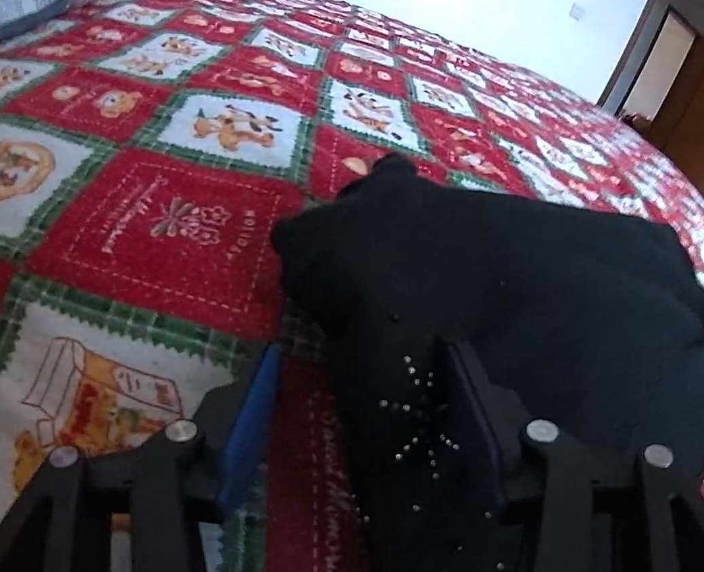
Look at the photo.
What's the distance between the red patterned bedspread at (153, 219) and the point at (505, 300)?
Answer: about 5.3 inches
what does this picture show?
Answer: a gripper is over a piece of black fabric with shiny studs, lying on a red, white and green holiday-patterned cover with teddy bears on it.
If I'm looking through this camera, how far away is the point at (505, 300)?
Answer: about 5.3 inches
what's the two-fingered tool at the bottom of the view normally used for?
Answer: grabbing and holding things
